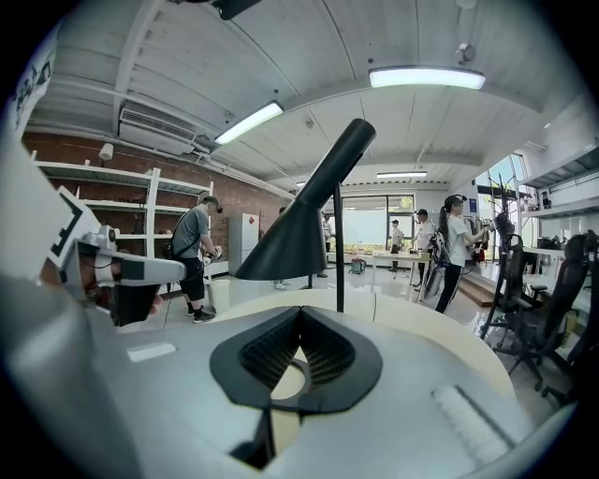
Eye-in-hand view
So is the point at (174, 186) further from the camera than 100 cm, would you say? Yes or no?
Yes.
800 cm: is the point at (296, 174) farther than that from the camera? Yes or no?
No.
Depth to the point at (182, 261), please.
About 107 cm.
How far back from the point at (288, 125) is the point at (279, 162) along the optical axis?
About 120 cm.
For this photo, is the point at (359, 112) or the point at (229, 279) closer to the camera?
The point at (359, 112).
